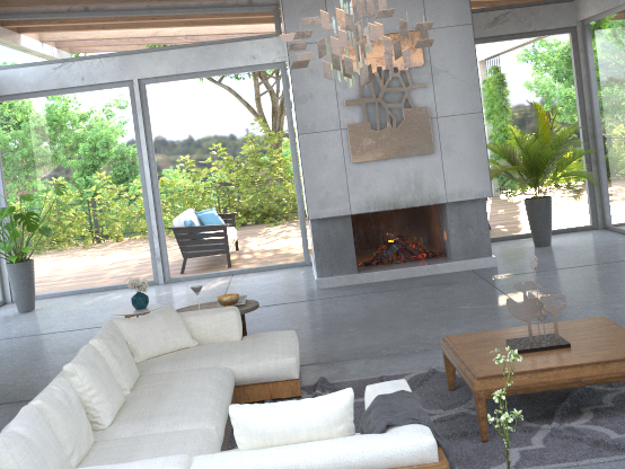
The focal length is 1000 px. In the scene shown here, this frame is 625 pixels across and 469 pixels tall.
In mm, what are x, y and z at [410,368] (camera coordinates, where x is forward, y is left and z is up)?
(7012, -678, -925)

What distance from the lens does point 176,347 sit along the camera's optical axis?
22.9ft

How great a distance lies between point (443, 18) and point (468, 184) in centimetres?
183

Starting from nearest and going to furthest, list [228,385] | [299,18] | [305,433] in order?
[305,433] → [228,385] → [299,18]

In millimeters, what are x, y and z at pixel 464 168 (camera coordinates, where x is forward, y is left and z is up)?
(10952, -1666, 726)

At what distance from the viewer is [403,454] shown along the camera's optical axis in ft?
12.4

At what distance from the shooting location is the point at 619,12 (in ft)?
37.6

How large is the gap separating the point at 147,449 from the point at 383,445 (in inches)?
57.4

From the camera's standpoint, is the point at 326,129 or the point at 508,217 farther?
the point at 508,217

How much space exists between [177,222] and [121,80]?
6.49 ft

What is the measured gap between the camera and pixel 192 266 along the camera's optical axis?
43.1 feet

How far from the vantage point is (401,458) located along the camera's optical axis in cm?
379

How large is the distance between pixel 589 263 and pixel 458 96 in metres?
2.26

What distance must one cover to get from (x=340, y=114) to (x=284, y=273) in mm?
2618

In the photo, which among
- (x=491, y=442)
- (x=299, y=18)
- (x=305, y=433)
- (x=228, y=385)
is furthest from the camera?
(x=299, y=18)

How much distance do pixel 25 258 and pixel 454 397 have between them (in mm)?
7375

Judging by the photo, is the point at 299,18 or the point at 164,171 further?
the point at 164,171

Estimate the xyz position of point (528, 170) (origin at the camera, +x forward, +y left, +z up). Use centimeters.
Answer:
(1213, -263, 78)

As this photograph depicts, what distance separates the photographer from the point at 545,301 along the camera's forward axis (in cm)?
570

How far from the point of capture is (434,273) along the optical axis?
11.1 meters

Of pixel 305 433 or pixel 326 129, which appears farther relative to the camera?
pixel 326 129

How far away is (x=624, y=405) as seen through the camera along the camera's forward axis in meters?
5.55

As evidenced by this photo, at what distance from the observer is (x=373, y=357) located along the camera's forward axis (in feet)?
24.4
